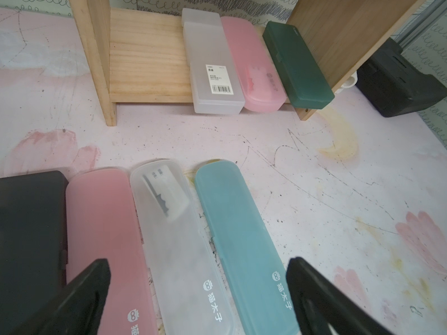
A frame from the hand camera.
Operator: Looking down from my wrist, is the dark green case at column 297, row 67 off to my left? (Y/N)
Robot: N
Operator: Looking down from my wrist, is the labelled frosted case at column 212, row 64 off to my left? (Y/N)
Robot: N
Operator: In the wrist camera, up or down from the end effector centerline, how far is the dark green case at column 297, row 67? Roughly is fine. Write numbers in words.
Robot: up three inches
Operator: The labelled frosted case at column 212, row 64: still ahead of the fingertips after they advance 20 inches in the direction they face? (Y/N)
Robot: N
